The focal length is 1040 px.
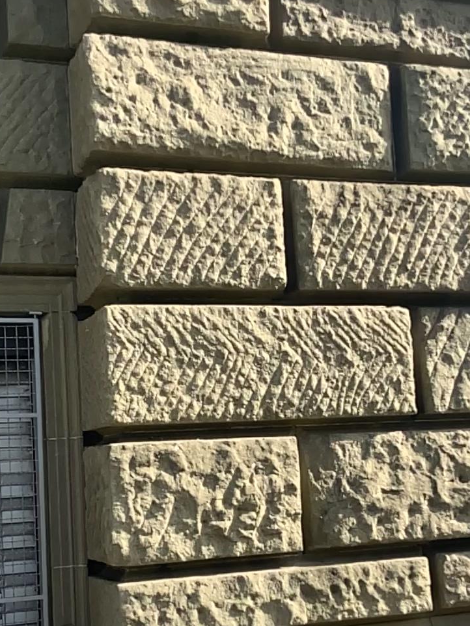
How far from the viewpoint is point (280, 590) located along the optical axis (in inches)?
150

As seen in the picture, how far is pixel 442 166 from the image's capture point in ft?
14.5

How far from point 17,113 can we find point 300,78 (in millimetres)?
1132

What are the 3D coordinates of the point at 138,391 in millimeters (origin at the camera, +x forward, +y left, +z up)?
(3778, 349, -285)

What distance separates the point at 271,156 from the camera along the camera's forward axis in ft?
13.5

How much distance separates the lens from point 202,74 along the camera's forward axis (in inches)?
162

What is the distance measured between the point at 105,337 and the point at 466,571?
1.73 meters

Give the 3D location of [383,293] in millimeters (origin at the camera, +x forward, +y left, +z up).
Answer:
(4185, -594, 77)

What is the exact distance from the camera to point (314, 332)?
4047 mm

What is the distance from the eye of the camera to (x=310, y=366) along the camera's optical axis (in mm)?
4019

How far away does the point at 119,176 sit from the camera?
3.87 m

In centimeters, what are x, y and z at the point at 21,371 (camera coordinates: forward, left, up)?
(424, 87, -24)

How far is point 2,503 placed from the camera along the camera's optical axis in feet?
13.6

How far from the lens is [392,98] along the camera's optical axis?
439 centimetres
